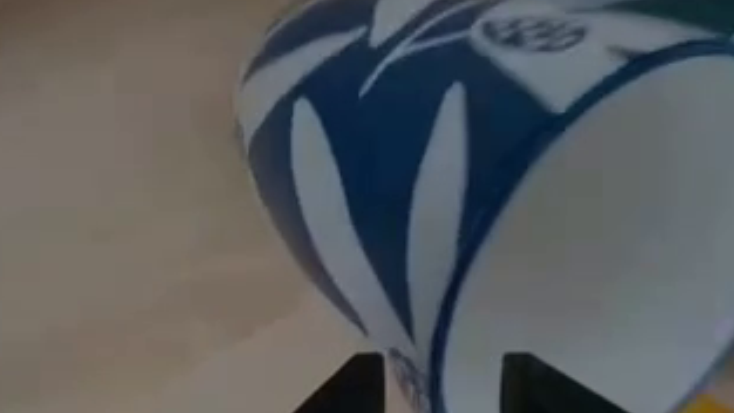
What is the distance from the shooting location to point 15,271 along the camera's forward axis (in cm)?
18.1

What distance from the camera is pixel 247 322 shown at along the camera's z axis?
220mm

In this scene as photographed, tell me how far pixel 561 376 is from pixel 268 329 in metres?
0.142

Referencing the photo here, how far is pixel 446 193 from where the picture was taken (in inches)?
4.37

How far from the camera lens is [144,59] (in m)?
0.178

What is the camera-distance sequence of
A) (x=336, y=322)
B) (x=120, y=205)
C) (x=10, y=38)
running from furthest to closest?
(x=336, y=322) → (x=120, y=205) → (x=10, y=38)

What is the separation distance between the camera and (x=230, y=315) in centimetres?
21.6

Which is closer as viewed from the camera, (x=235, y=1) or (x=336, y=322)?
(x=235, y=1)

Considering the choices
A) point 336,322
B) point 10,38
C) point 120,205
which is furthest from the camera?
point 336,322

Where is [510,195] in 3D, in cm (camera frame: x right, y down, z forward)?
(2.0, -0.1, 10.6)

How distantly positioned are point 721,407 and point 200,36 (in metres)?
0.414

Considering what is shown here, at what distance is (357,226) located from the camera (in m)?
0.126

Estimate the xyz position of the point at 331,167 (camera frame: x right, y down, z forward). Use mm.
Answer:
(-6, -7, 134)

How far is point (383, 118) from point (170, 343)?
0.114m

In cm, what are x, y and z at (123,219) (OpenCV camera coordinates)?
(-6.0, 0.3, 18.9)

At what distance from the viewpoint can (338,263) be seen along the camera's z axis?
0.132 m

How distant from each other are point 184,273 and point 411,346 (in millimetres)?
104

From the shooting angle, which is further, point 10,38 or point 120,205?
point 120,205

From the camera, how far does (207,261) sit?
20.5 centimetres

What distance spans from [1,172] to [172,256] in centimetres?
4.7

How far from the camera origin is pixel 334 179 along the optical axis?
0.436 ft

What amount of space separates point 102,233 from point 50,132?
0.028 meters
